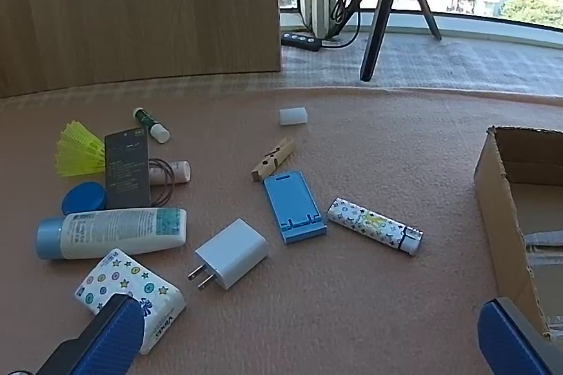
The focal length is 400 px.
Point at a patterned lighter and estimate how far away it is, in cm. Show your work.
Position in the image: (347, 214)
Edges: (330, 206), (419, 244)
Size in the image = √((419 − 330)² + (244 − 206)²) = 97 px
True size ≈ 8.1 cm
Distance = focal length × true size / size in the image = 400 × 8.1 / 97 = 33.4 cm
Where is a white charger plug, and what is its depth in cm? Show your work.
Position in the image: (233, 249)
Edges: (210, 239), (242, 276)
Size in the image = √((242 − 210)² + (276 − 239)²) = 49 px
True size ≈ 3.8 cm
Distance = focal length × true size / size in the image = 400 × 3.8 / 49 = 31.0 cm
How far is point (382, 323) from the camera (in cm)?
27.3
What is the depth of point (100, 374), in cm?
7.6
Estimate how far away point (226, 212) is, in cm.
34.9
